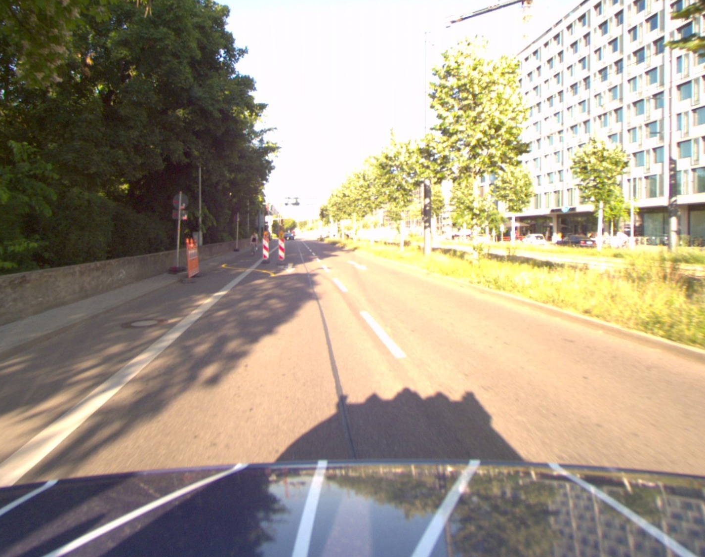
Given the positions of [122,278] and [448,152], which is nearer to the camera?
[122,278]

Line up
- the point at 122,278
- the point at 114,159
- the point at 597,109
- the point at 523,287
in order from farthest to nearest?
1. the point at 597,109
2. the point at 114,159
3. the point at 122,278
4. the point at 523,287

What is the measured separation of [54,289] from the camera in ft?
27.9

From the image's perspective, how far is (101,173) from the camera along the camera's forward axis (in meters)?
13.2

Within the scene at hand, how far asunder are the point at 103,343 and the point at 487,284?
27.4 feet

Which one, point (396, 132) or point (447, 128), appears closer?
point (447, 128)

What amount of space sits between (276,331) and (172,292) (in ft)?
20.7

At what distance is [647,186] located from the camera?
50.0 metres

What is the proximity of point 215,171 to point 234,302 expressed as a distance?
10.8 m

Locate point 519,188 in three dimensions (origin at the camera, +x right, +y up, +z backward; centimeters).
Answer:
(1251, 691, -3453)

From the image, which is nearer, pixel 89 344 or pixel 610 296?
pixel 89 344

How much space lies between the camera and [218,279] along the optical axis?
625 inches

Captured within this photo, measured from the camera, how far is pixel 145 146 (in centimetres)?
1411

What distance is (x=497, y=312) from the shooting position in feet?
29.1

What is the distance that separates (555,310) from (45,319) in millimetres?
9299

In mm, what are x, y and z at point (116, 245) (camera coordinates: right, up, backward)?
(-8538, 1179, -15583)

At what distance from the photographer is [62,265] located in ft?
39.0

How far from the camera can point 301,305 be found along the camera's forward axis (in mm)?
10125

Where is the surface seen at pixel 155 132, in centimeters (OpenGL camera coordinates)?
(-653, 480, -1399)

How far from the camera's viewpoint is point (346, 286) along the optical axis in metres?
13.1

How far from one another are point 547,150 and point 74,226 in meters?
69.2

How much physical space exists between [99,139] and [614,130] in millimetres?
58021

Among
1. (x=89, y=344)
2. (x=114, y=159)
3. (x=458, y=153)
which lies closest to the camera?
(x=89, y=344)
